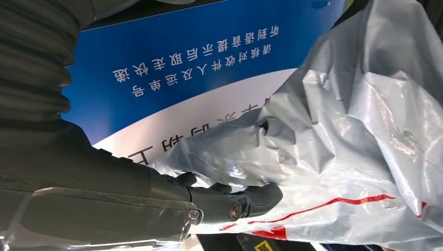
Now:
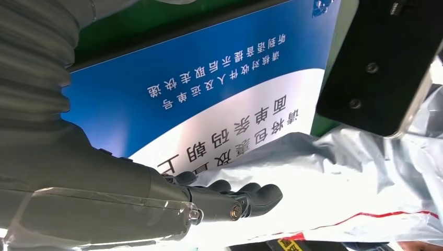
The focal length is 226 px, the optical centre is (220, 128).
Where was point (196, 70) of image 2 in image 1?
[172, 56]
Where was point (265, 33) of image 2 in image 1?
[256, 22]
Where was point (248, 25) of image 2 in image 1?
[234, 11]
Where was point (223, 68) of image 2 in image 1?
[204, 57]
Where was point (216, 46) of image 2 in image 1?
[196, 32]
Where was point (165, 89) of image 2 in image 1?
[135, 74]
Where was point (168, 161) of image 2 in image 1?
[141, 152]
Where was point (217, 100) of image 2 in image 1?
[196, 92]
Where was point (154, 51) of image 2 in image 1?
[120, 30]
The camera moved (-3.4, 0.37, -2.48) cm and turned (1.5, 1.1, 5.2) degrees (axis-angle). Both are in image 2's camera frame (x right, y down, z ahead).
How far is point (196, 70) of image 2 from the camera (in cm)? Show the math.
Same point in image 1: (172, 56)
Lens distortion: small
Corrected for the turn = (172, 56) rotated by (-1.5, -1.1, -5.2) degrees = (162, 67)
Shift in x = 162 - 196 = -34 px
Pixels from centre = 162 - 220 = -58 px
Depth = (focal length × move right - pixels from centre × move ahead) / shift = (226 × (-3.4) - (-58) × (-2.48)) / (-34) = (-768.4 - 143.84) / (-34) = -912.24 / (-34) = 26.8 cm
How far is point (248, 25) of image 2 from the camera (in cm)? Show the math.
Same point in image 1: (234, 11)
Lens distortion: small
Corrected for the turn = (234, 11) rotated by (-1.5, -1.1, -5.2) degrees = (219, 18)
Shift in x = 219 - 248 = -29 px
Pixels from centre = 219 - 220 = -1 px
Depth = (focal length × move right - pixels from centre × move ahead) / shift = (226 × (-3.4) - (-1) × (-2.48)) / (-29) = (-768.4 - 2.48) / (-29) = -770.88 / (-29) = 26.6 cm
